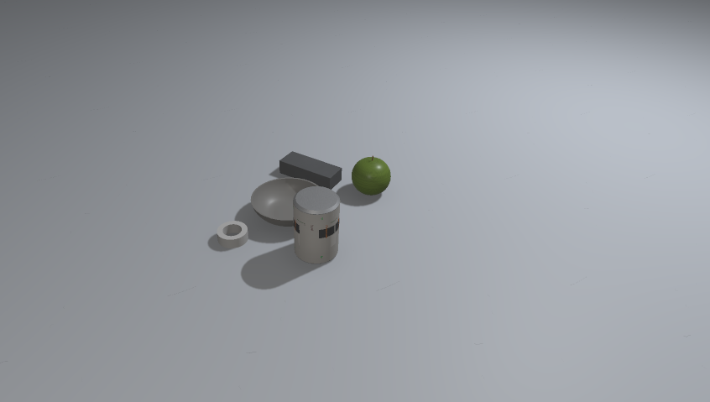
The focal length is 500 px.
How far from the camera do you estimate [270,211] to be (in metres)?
0.92

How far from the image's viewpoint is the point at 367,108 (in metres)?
1.31

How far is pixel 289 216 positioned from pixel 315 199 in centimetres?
15.0

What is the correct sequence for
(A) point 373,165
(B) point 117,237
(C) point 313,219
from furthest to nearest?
(A) point 373,165
(B) point 117,237
(C) point 313,219

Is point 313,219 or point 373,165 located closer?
point 313,219

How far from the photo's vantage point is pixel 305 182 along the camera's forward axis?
37.43 inches

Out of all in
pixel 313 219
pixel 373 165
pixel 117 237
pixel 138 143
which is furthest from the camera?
pixel 138 143

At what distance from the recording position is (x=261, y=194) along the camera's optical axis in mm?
928

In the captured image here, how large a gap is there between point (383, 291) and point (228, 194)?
0.38 metres

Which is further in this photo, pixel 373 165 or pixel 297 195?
pixel 373 165

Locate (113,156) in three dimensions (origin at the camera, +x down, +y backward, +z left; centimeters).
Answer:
(-9.4, -105.6, 51.2)

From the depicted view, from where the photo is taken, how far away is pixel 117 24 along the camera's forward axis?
177.1 cm

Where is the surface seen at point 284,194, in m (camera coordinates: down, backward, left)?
(-0.013, -0.954, 0.135)

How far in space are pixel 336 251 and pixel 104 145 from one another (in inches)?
24.25

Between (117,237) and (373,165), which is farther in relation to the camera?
(373,165)

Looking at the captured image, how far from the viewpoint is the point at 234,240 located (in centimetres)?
83.0

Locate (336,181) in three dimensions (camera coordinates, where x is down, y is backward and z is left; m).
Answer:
(-0.039, -1.004, 0.038)

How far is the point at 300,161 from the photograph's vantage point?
3.344 feet

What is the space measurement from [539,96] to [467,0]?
1.09 m

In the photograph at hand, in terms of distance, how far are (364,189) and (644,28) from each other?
179.6 centimetres

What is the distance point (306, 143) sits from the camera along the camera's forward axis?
1145 millimetres

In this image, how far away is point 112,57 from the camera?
151.5cm

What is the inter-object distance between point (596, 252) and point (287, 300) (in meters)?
0.55
